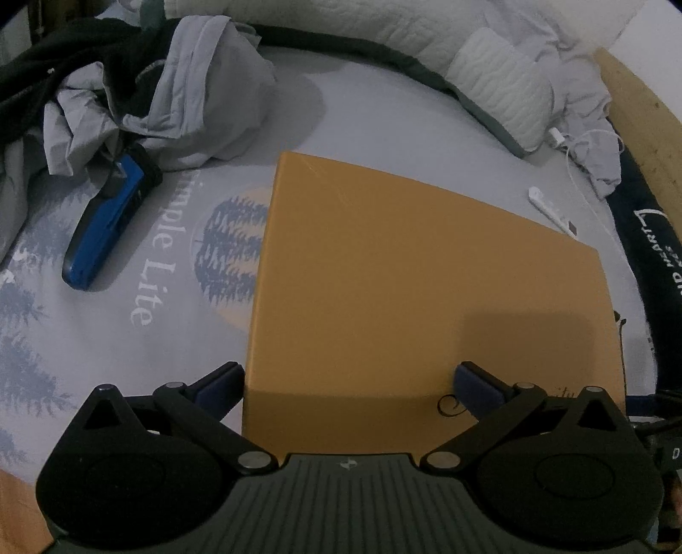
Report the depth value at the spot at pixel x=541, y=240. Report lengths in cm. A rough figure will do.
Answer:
The depth is 20 cm.
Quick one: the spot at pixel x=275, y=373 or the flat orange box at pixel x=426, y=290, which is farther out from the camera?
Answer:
The flat orange box at pixel x=426, y=290 is the more distant one.
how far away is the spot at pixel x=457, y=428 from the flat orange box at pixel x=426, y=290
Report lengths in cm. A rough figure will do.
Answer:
Approximately 7 cm.
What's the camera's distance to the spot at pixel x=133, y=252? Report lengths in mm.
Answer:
Depth: 233 mm.
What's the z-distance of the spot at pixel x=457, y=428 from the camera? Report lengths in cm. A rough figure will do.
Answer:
The camera is 14 cm from the spot at pixel x=457, y=428.
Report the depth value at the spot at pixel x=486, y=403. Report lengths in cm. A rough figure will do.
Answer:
The camera is 10 cm from the spot at pixel x=486, y=403.
